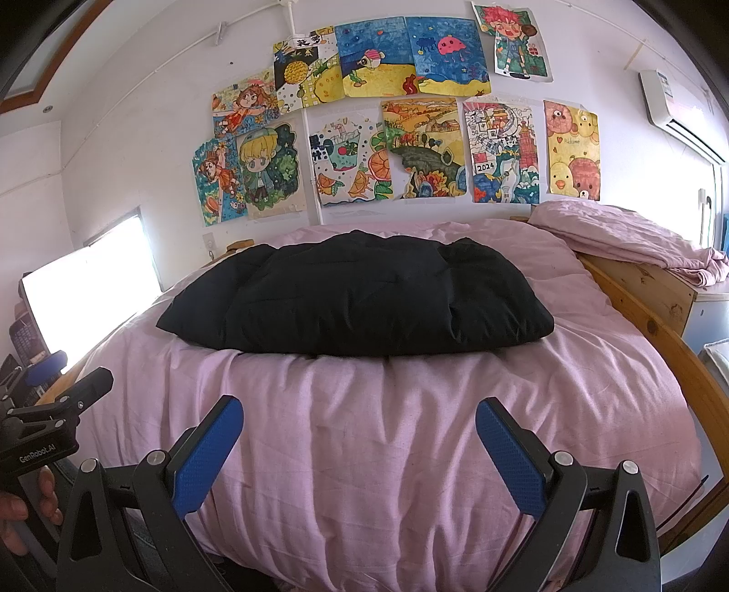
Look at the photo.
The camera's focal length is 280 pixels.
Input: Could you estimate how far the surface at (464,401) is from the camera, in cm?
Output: It's 24.3 cm away.
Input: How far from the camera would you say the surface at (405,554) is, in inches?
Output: That's 6.0 in.
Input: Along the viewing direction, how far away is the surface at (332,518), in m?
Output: Approximately 0.179 m.
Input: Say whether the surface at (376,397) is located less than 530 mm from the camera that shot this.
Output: Yes
